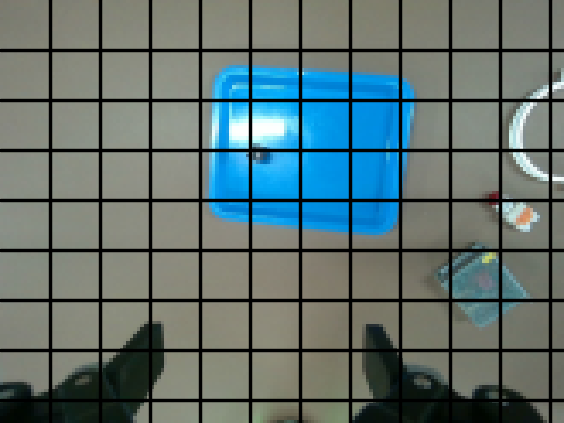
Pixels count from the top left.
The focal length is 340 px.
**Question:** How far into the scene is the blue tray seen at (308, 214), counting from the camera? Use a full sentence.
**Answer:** The camera sees the blue tray seen at (308, 214) at a depth of 0.619 metres.

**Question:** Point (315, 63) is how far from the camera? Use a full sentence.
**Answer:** Seen from the camera, point (315, 63) lies at a depth of 0.583 metres.

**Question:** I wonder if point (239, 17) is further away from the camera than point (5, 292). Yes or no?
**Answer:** No

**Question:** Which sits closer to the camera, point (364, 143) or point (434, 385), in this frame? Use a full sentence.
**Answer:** Between point (434, 385) and point (364, 143), the nearer to the camera turns out to be point (434, 385).

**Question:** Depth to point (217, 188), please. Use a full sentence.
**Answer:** From the viewpoint of this photo, point (217, 188) is 0.615 metres away.

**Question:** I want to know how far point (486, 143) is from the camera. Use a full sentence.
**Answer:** From the viewpoint of this photo, point (486, 143) is 0.580 metres away.

